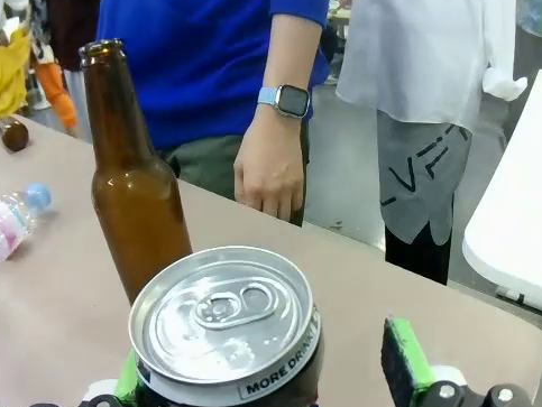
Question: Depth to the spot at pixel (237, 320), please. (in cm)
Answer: 11.3

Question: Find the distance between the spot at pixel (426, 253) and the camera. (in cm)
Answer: 95.5

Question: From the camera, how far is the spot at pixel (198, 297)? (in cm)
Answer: 12.1

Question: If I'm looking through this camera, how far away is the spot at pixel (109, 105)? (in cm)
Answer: 20.7

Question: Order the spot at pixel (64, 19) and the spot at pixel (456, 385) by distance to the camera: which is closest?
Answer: spot at pixel (456, 385)

